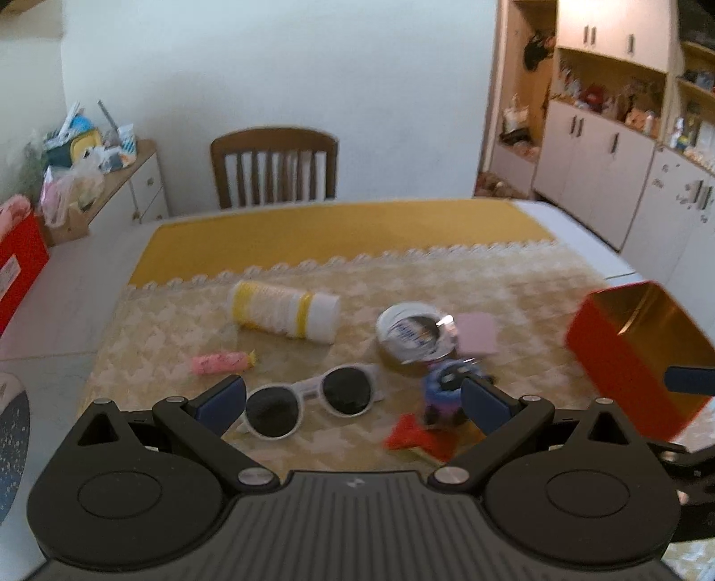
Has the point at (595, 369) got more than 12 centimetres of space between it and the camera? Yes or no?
yes
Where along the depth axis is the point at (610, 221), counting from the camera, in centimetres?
About 169.2 centimetres.
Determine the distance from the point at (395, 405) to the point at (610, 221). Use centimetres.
227.3 centimetres
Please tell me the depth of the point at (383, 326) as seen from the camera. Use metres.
Roughly 0.304 metres.
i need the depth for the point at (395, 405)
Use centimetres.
26.5 centimetres from the camera.
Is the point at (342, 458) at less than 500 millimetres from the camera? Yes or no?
yes
